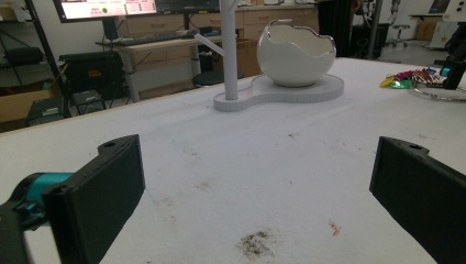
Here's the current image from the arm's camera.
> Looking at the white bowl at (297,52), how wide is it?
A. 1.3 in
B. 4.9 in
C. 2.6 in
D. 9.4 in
B
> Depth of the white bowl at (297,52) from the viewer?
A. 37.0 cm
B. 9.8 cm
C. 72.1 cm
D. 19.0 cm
A
